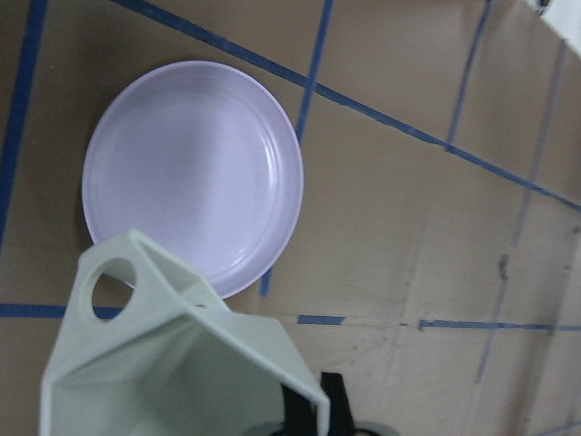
Is the surface at (x=525, y=113) more than 40 cm from where the picture was taken?
Answer:
Yes
distance camera the surface at (x=374, y=95)
(Unit: centimetres)
Answer:
The depth is 51.0 cm.
From where this photo was taken, how far away is the surface at (x=17, y=341)? (Unit: centimetres)
Answer:
Close to 33.9 cm.
At what distance from the camera does the surface at (x=571, y=270) appear? (Unit: centimetres)
Answer:
It's about 92.8 cm away.
Checking: how far is the surface at (x=444, y=343) from my camera right now? (Unit: centimetres)
Answer:
Somewhere near 69.6 cm.
What's the camera's distance to the surface at (x=13, y=153)? (Unit: centimetres)
Answer:
It's about 31.5 cm away.
